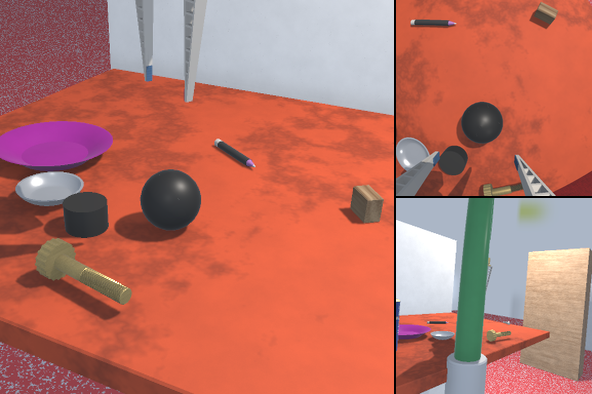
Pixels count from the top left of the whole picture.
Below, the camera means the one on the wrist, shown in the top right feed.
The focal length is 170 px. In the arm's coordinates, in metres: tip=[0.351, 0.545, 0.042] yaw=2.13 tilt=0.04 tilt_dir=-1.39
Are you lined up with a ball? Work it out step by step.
Ball: pixel (482, 122)
Spot straight below the gripper: (483, 131)
Offset right in the image ≈ -0.003 m
Offset up in the image ≈ 0.012 m
Image right, in the arm's axes = (cos(yaw), sin(yaw)) = (cos(2.13), sin(2.13)) = (-0.531, 0.848)
Image up, in the arm's axes = (-sin(yaw), cos(yaw)) = (-0.848, -0.531)
Move = offset right · image right + offset up · image up = -0.003 · (-0.531, 0.848) + 0.012 · (-0.848, -0.531) = (-0.009, -0.009) m
Target = tip + move = (0.351, 0.545) + (-0.009, -0.009) = (0.342, 0.536) m
Distance to move = √((-0.009)² + (-0.009)²) = 0.013 m
Lined up (within 0.02 m)? 0.013 < 0.02, so yes
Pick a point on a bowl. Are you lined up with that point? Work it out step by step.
Bowl: pixel (411, 152)
Spot straight below the gripper: (483, 131)
Offset right in the image ≈ -0.153 m
Offset up in the image ≈ -0.072 m
Image right, in the arm's axes = (cos(yaw), sin(yaw)) = (cos(2.13), sin(2.13)) = (-0.531, 0.848)
Image up, in the arm's axes = (-sin(yaw), cos(yaw)) = (-0.848, -0.531)
Move = offset right · image right + offset up · image up = -0.153 · (-0.531, 0.848) + (-0.072) · (-0.848, -0.531) = (0.142, -0.092) m
Target = tip + move = (0.351, 0.545) + (0.142, -0.092) = (0.493, 0.453) m
Distance to move = √(0.142² + (-0.092)²) = 0.169 m
Lined up (within 0.02 m)? 0.169 ≥ 0.02, so no
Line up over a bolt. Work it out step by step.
Bolt: pixel (501, 190)
Spot straight below the gripper: (483, 131)
Offset right in the image ≈ 0.031 m
Offset up in the image ≈ -0.126 m
Image right, in the arm's axes = (cos(yaw), sin(yaw)) = (cos(2.13), sin(2.13)) = (-0.531, 0.848)
Image up, in the arm's axes = (-sin(yaw), cos(yaw)) = (-0.848, -0.531)
Move = offset right · image right + offset up · image up = 0.031 · (-0.531, 0.848) + (-0.126) · (-0.848, -0.531) = (0.090, 0.093) m
Target = tip + move = (0.351, 0.545) + (0.090, 0.093) = (0.441, 0.638) m
Distance to move = √(0.090² + 0.093²) = 0.129 m
Lined up before the move (within 0.02 m)? 0.129 ≥ 0.02, so no
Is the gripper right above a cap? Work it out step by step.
Cap: pixel (453, 160)
Spot straight below the gripper: (483, 131)
Offset right in the image ≈ -0.054 m
Offset up in the image ≈ -0.064 m
Image right, in the arm's axes = (cos(yaw), sin(yaw)) = (cos(2.13), sin(2.13)) = (-0.531, 0.848)
Image up, in the arm's axes = (-sin(yaw), cos(yaw)) = (-0.848, -0.531)
Move = offset right · image right + offset up · image up = -0.054 · (-0.531, 0.848) + (-0.064) · (-0.848, -0.531) = (0.083, -0.012) m
Target = tip + move = (0.351, 0.545) + (0.083, -0.012) = (0.434, 0.533) m
Distance to move = √(0.083² + (-0.012)²) = 0.084 m
Lined up (within 0.02 m)? 0.084 ≥ 0.02, so no
